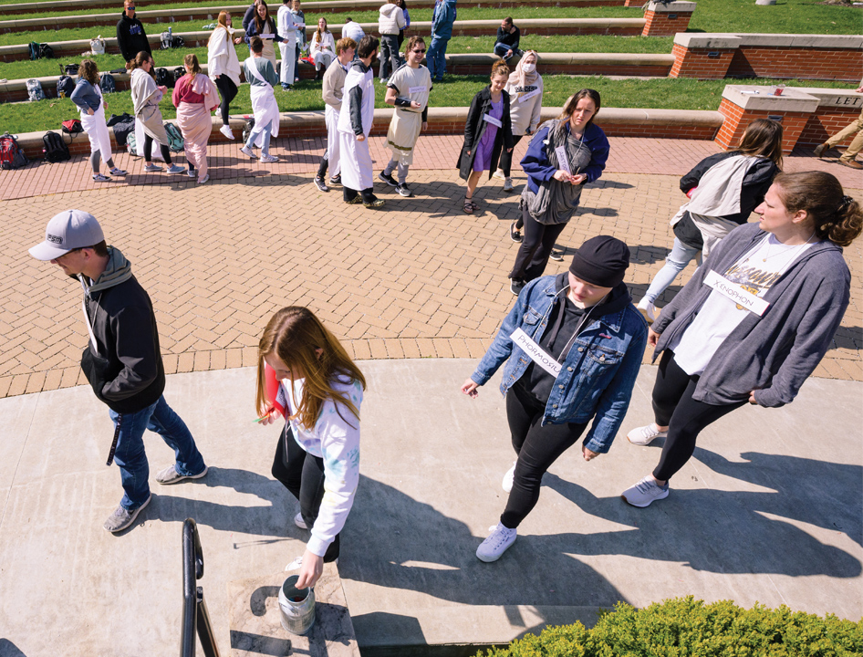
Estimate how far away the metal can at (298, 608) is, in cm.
235.7
